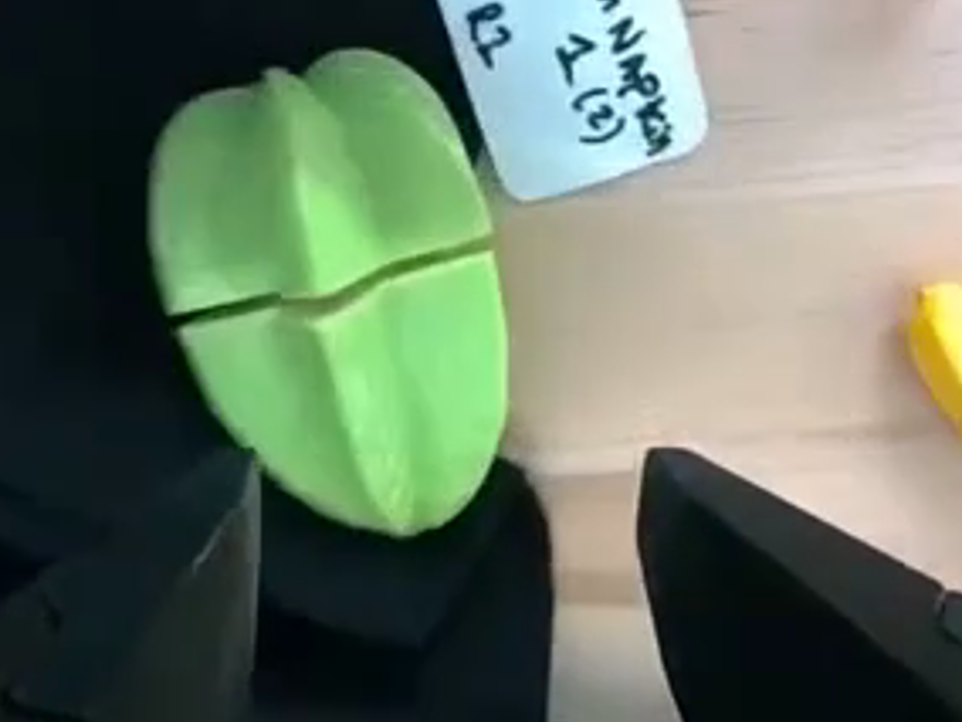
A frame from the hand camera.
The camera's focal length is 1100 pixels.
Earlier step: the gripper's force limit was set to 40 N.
> Would a ruler show the yellow-green star fruit at (330, 333) as wider than 0.03 m? Reply YES or NO.
YES
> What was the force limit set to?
The force limit was set to 40 N.
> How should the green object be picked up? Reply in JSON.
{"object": "ridged green object", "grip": "gentle, across both sections if possible", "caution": "it is split across the middle and may come apart"}
> For this image, determine the depth of the yellow-green star fruit at (330, 333).
Around 0.156 m.
> The yellow-green star fruit at (330, 333) and the white paper tag at (563, 25): distance?
The distance is about 0.064 m.
> Estimate the camera's range to the white paper tag at (563, 25).
Roughly 0.176 m.
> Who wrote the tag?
Can't tell from the photo.
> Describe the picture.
A ridged green fruit-shaped object with a split across its middle lies on black material, beside a handwritten white tag on a pale wooden surface.
